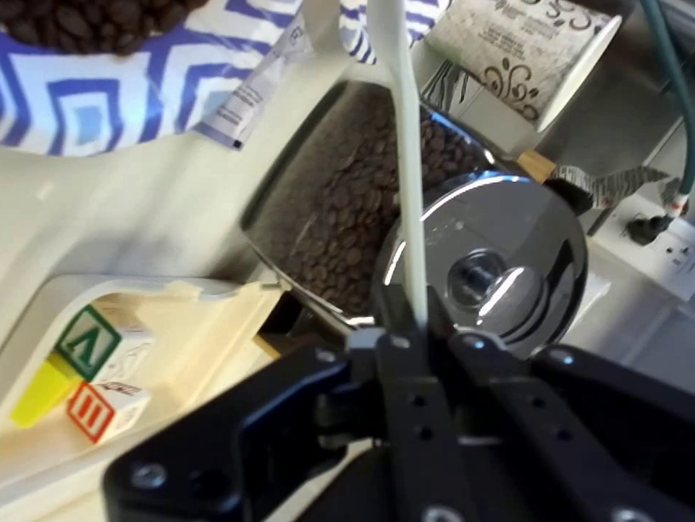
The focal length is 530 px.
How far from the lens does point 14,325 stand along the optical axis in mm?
229

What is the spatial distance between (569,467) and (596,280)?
0.482 m

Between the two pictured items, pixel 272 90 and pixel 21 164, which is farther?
pixel 272 90

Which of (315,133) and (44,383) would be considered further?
(315,133)

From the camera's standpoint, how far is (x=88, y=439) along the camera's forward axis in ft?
1.054

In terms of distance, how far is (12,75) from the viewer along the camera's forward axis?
13.2 cm

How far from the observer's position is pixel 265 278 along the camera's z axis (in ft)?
1.241

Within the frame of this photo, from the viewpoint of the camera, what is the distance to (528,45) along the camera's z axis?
1.219 ft

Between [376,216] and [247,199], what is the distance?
0.096 m

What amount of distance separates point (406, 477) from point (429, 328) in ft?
0.225

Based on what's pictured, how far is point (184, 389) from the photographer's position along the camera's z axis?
421 mm

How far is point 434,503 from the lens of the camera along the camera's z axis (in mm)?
72

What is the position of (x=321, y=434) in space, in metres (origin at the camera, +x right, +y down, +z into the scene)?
(-0.006, 0.040, 0.123)

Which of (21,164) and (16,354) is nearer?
(21,164)

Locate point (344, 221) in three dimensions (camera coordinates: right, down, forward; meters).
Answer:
(-0.002, -0.022, 0.298)

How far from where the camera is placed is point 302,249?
12.09 inches

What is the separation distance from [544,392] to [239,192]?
0.258m

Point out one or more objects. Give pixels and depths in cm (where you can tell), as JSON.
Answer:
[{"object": "small brown beans", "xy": [90, 24], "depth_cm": 15.8}, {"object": "white plastic spoon", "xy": [408, 159]}]
